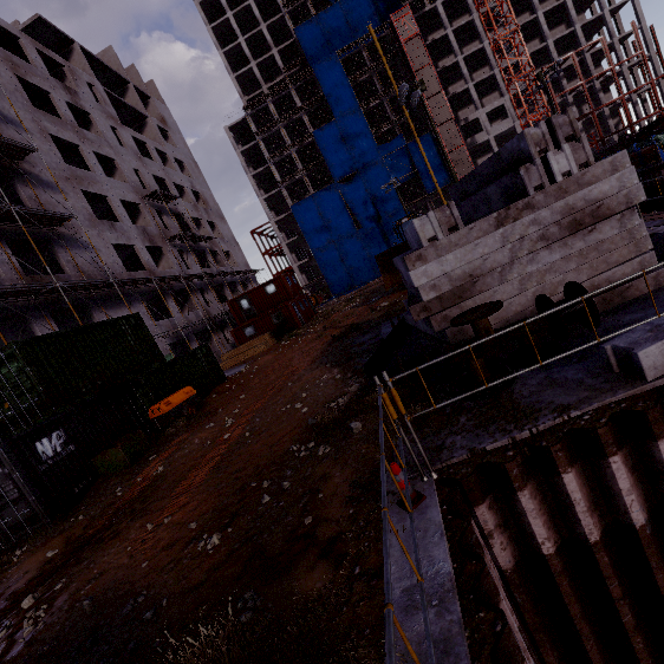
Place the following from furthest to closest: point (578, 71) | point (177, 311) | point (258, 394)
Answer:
point (578, 71) → point (177, 311) → point (258, 394)

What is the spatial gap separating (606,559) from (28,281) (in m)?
24.6

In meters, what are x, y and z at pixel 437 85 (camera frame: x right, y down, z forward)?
(15.14, -35.06, 54.08)

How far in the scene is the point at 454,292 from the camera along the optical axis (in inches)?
271

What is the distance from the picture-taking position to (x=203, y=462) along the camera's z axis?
8.97m

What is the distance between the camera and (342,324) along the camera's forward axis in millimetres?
22658

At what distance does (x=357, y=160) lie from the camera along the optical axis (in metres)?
58.1

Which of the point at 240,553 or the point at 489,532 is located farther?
the point at 240,553

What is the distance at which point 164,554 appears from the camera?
5797mm

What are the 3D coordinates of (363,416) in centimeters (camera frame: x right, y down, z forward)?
(59, 158, 697)

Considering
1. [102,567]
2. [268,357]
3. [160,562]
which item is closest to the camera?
[160,562]

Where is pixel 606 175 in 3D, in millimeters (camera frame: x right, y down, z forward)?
(4617, -2620, 6248)

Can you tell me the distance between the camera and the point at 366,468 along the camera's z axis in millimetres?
5321

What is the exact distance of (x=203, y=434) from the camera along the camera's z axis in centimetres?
1108

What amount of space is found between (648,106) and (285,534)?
81.2m

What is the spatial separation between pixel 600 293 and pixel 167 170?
45214 mm

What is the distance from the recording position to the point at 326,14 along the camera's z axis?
58575 millimetres

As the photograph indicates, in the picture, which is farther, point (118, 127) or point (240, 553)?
point (118, 127)

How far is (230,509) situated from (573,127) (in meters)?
8.42

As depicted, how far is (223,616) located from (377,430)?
325cm

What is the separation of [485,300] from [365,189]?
5580cm

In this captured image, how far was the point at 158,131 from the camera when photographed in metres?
44.7
